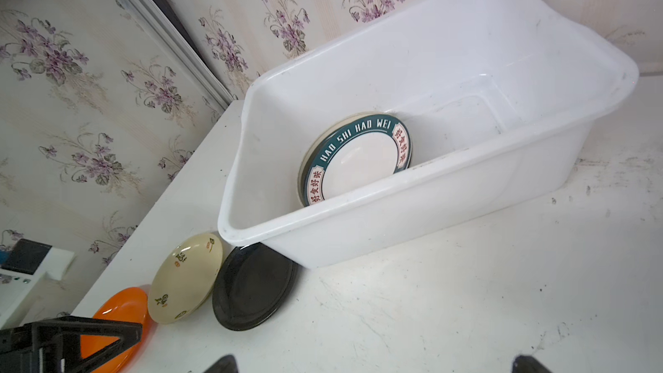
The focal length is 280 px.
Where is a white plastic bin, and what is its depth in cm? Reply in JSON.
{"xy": [400, 220], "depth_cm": 31.8}
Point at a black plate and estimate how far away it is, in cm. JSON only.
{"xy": [253, 285], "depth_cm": 43.4}
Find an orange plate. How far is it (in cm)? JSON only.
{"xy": [126, 306], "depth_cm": 50.2}
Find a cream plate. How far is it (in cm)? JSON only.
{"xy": [186, 281], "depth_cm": 49.7}
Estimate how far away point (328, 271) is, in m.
0.406
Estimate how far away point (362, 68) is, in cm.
47.1
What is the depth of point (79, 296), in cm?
62.2
